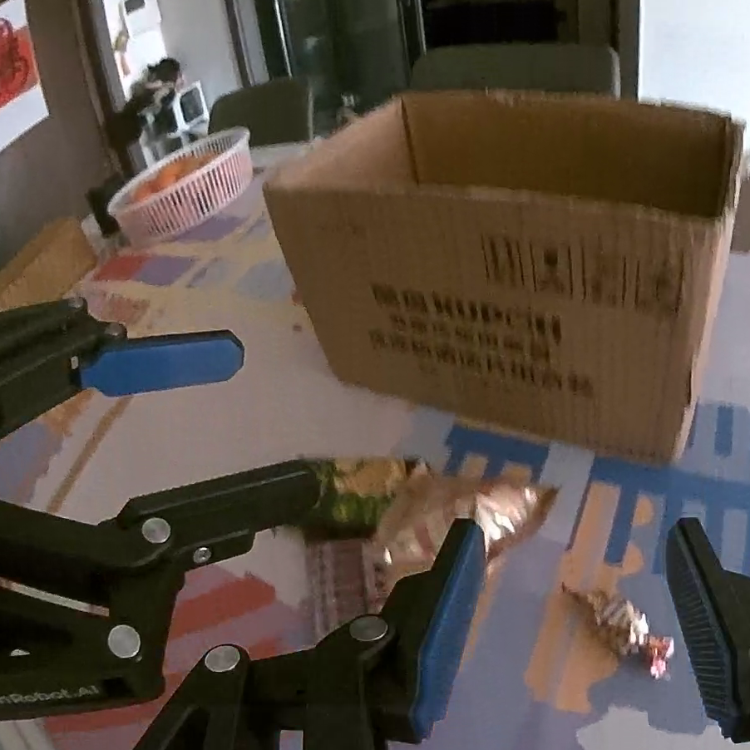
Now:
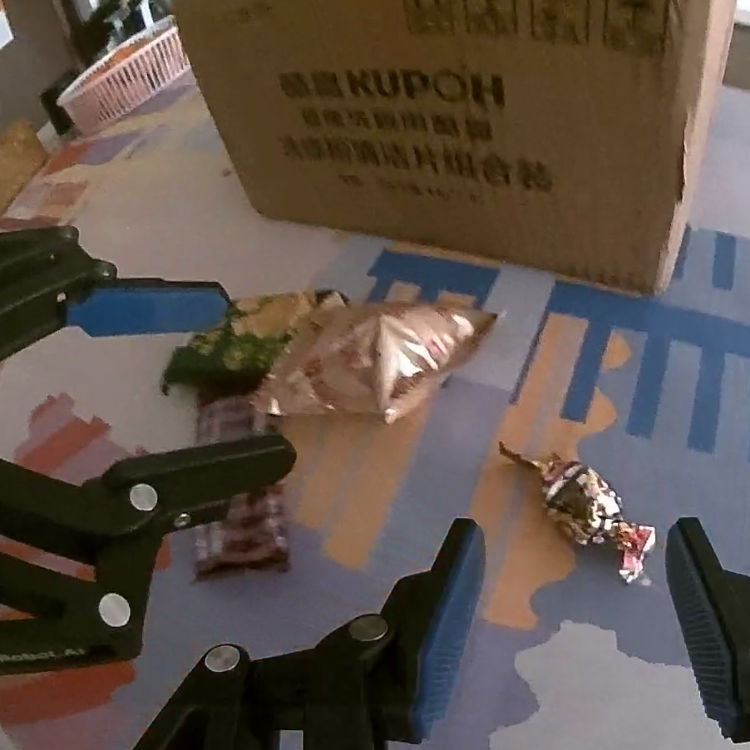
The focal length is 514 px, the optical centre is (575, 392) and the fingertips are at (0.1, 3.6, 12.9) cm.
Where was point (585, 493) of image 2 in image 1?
[625, 618]
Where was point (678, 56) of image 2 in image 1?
[688, 317]
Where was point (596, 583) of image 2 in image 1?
[633, 679]
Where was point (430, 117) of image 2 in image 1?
[501, 339]
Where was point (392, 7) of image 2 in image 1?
[474, 258]
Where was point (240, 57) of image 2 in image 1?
[334, 261]
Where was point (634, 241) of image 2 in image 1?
[656, 433]
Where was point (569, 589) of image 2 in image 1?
[613, 684]
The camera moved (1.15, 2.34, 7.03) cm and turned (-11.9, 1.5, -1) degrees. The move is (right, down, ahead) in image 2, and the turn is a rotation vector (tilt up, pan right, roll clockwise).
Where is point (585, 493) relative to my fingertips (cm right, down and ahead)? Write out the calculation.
In image 1: (625, 618)
Lens distortion: too large to triangulate
Estimated depth ≈ 15.2 cm
Right of the camera = (x - centre x) × depth / focal length = (585 - 575) × 15.2 / 514 = 0.3 cm
Down from the camera = (y - centre y) × depth / focal length = (493 - 392) × 15.2 / 514 = 3.0 cm
Offset = (right, down, depth) - fingertips = (0.3, 3.0, 15.2) - (0.1, 3.6, 12.9) = (0.2, -0.6, 2.3) cm
If I closed now, would that point be between the fingertips? no
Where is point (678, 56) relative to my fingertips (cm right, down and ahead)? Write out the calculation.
In image 1: (688, 317)
Lens distortion: too large to triangulate
Estimated depth ≈ 11.7 cm
Right of the camera ≈ 2.8 cm
Down from the camera ≈ -9.2 cm
Offset = (right, down, depth) - fingertips = (2.8, -9.2, 11.7) - (0.1, 3.6, 12.9) = (2.7, -12.8, -1.2) cm
If I closed now, would that point be between the fingertips? no
